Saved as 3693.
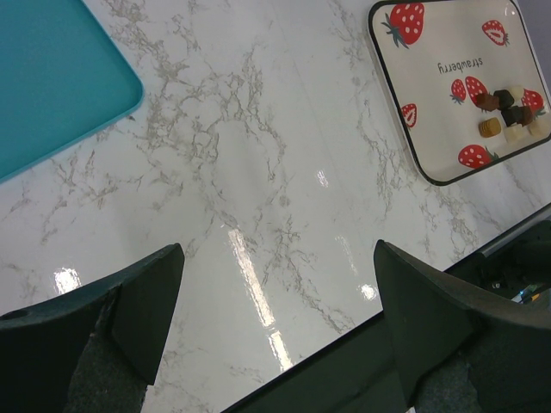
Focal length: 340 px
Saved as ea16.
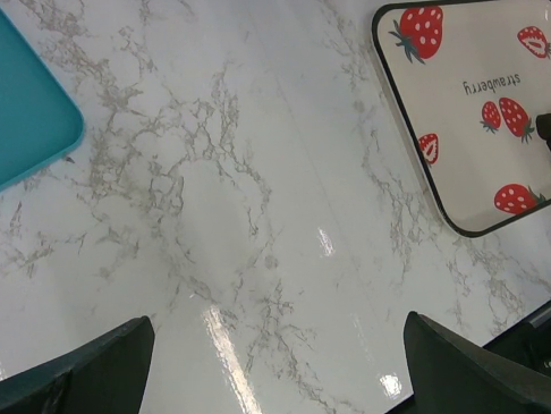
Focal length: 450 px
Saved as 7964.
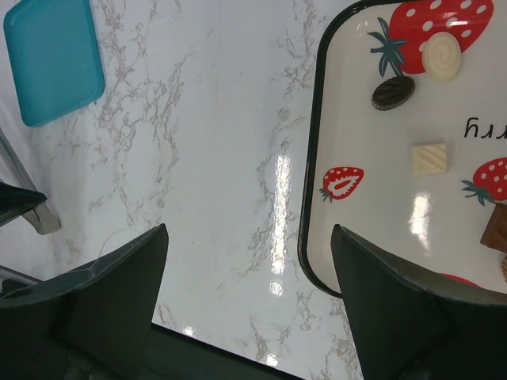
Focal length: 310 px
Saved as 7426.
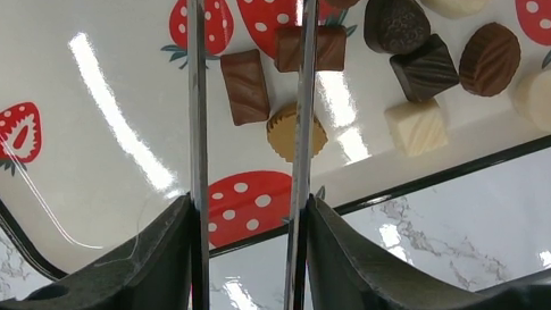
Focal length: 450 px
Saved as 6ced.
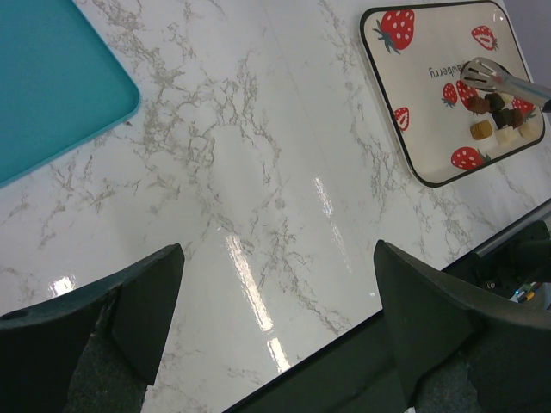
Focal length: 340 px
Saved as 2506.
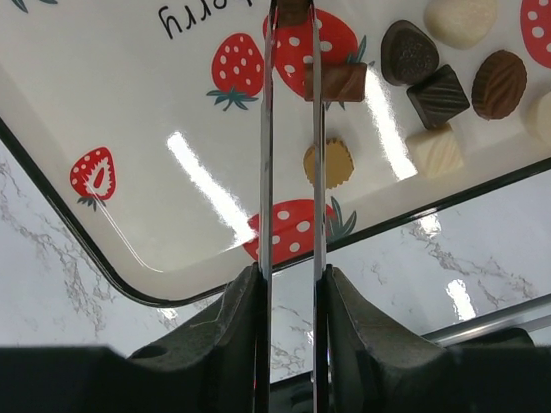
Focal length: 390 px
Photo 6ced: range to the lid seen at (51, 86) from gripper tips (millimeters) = 290
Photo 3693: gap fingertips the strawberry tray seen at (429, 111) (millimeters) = 428
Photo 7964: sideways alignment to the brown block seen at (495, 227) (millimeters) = 191 to the right
